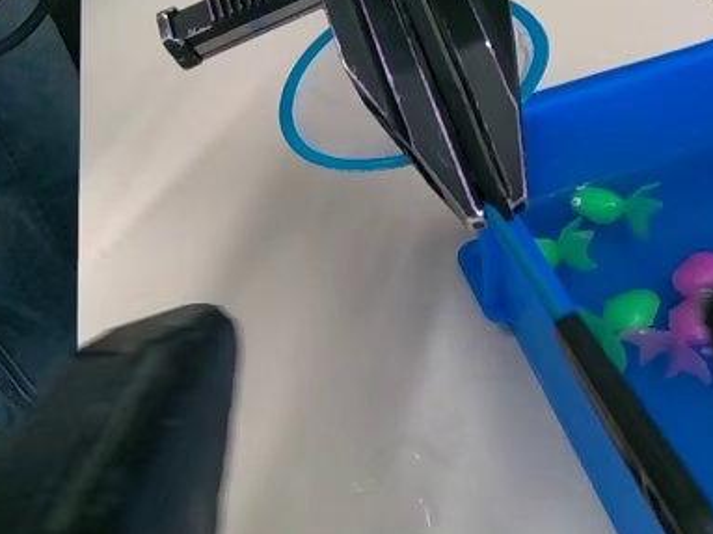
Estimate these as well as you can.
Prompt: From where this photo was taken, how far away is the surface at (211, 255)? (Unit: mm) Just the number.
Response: 358

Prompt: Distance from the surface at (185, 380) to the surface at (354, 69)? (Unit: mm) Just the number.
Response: 96

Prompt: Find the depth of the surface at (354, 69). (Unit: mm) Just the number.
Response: 155

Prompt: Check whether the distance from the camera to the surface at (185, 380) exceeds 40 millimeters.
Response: Yes

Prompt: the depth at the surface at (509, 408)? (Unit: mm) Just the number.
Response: 272

